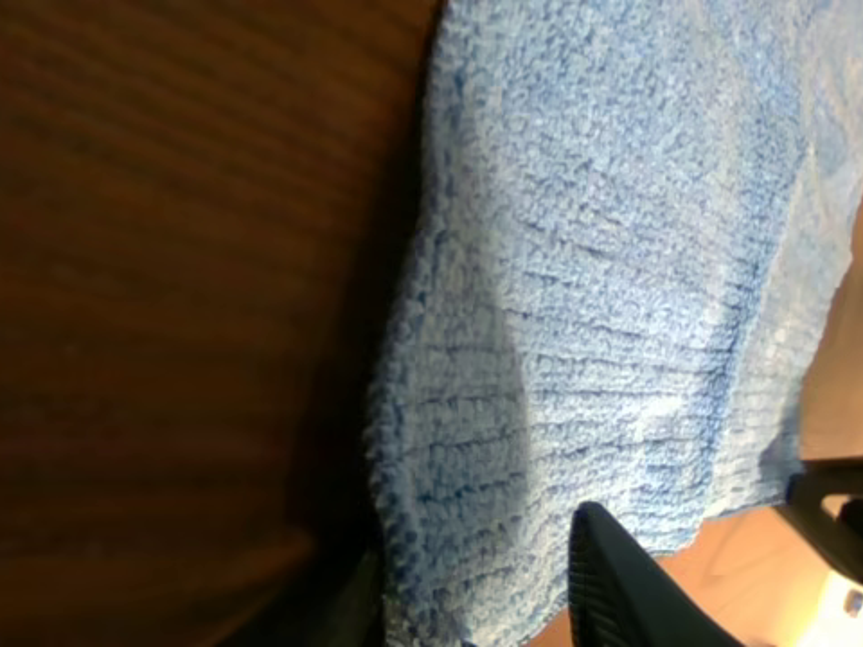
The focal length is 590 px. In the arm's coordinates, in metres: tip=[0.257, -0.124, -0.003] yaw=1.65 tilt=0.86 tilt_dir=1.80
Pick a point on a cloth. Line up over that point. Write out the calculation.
Cloth: at (655, 128)
Going straight down, the gripper lands at: (449, 517)
Offset right in the image ≈ 0.070 m
Offset up in the image ≈ 0.062 m
Image right, in the arm's axes = (cos(yaw), sin(yaw)) = (cos(1.65), sin(1.65)) = (-0.079, 0.997)
Image up, in the arm's axes = (-sin(yaw), cos(yaw)) = (-0.997, -0.079)
Move = offset right · image right + offset up · image up = 0.070 · (-0.079, 0.997) + 0.062 · (-0.997, -0.079) = (-0.067, 0.065) m
New position = tip + move = (0.257, -0.124) + (-0.067, 0.065) = (0.190, -0.059) m
Distance to move = √((-0.067)² + 0.065²) = 0.093 m
Lined up already (within 0.02 m)? 0.093 ≥ 0.02, so no
